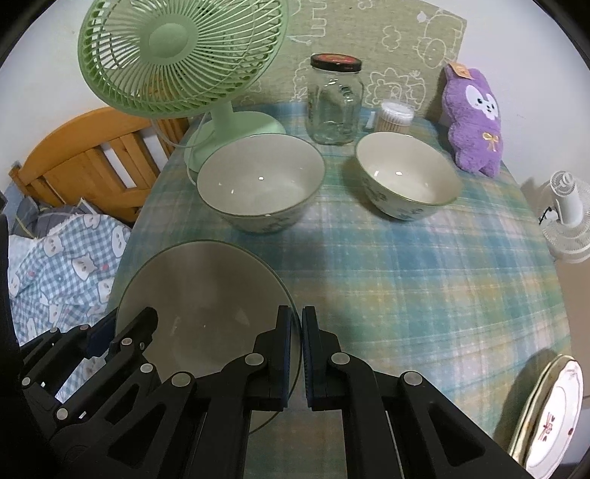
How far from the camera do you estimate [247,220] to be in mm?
186

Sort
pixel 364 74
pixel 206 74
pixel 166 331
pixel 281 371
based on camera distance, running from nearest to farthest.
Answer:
pixel 281 371
pixel 166 331
pixel 206 74
pixel 364 74

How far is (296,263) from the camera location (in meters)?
0.237

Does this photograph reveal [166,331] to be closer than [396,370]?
Yes

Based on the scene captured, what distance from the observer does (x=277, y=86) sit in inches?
15.01

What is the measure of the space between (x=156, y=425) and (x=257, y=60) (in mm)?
275

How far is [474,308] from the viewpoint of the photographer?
0.650 ft

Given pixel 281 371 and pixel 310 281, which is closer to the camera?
pixel 281 371

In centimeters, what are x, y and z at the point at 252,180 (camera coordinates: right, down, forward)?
(-4.9, -6.8, 25.8)

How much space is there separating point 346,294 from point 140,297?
7.06 inches

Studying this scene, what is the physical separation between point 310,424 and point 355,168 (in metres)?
0.314

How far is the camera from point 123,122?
14.80 inches

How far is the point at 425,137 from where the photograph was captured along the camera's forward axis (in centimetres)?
37.4

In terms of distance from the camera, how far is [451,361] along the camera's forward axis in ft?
0.559

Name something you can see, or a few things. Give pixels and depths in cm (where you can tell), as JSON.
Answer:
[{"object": "checked tablecloth", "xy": [409, 290], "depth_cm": 21.6}, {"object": "green desk fan", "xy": [183, 52]}, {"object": "purple plush", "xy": [477, 120]}, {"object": "small white fan", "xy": [568, 214]}, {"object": "glass jar", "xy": [336, 105]}, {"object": "medium flowered bowl", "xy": [260, 180], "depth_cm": 25.9}]

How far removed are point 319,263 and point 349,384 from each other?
0.175 m

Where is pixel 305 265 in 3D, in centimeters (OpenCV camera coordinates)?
(1.0, 2.6, 23.5)

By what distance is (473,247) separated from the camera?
0.241 metres
